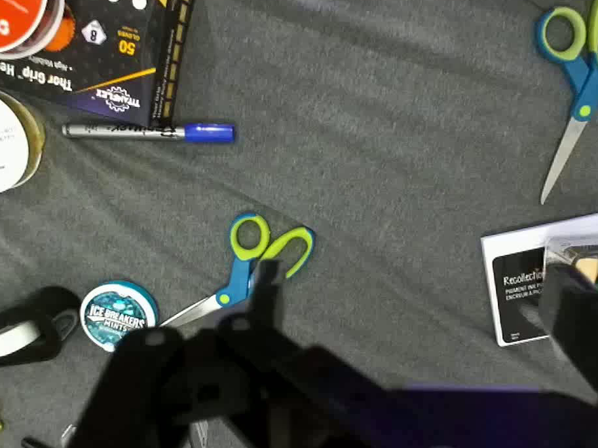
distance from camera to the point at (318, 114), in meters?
0.466 m
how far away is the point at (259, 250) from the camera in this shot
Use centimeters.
50.3 cm
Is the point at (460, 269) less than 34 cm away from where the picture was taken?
no
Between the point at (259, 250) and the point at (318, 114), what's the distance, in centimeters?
15.1 cm
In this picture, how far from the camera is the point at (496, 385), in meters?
0.535 m
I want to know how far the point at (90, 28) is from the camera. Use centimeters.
41.9 cm
